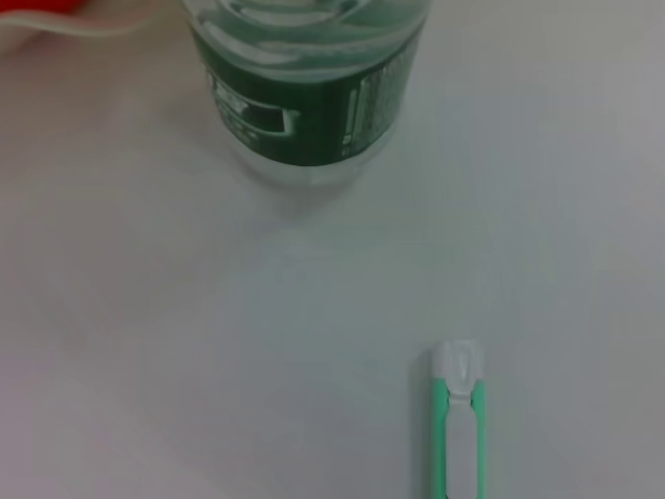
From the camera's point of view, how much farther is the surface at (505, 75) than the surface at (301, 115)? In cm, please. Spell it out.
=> seven centimetres
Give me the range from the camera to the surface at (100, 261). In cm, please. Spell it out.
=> twenty-two centimetres
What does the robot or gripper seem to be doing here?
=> Possibly reaching for tabletop items
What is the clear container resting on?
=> A pale, plain surface
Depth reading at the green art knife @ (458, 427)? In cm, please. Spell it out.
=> nineteen centimetres
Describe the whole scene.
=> A pale, plain surface is seen from above in a slightly blurry photo. The lower part of a clear container with a dark green label is at the top, and a slim green and white object comes in from the bottom edge. Something red and a pale strip are blurred in the top left corner.
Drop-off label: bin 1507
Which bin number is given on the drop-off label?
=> Bin 1507
